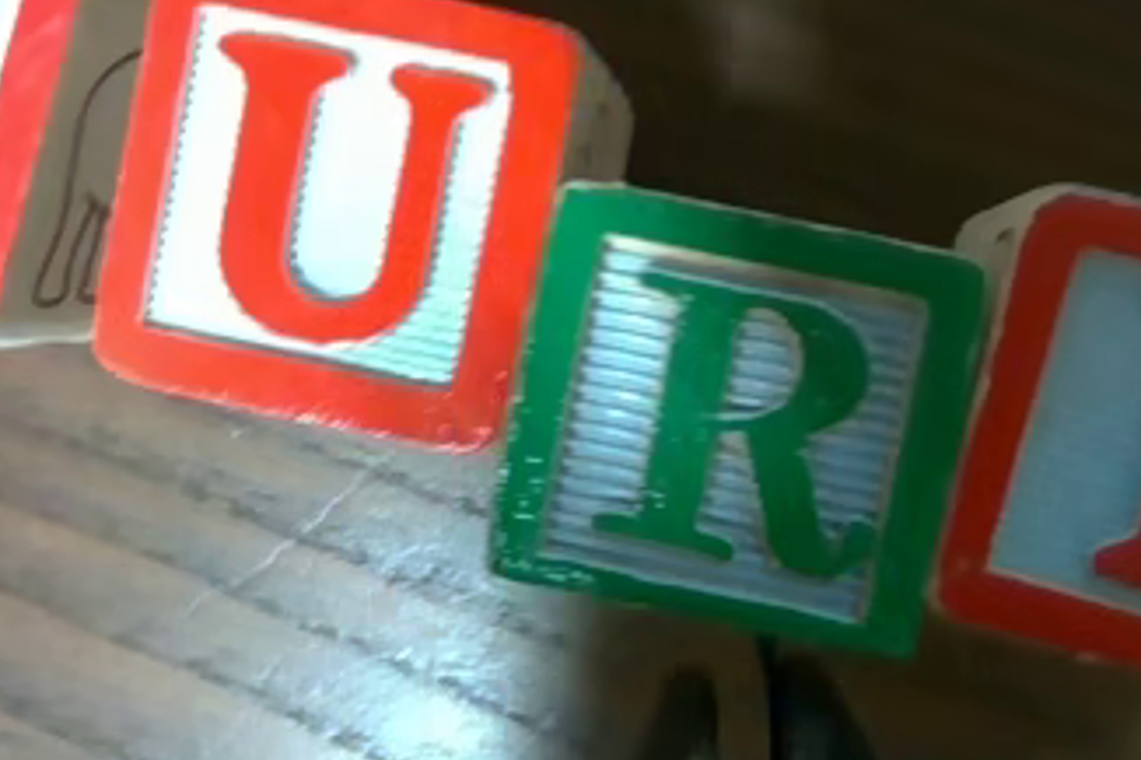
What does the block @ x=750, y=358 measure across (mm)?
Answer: ~29 millimetres
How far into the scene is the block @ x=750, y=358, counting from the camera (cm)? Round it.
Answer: ~8 centimetres
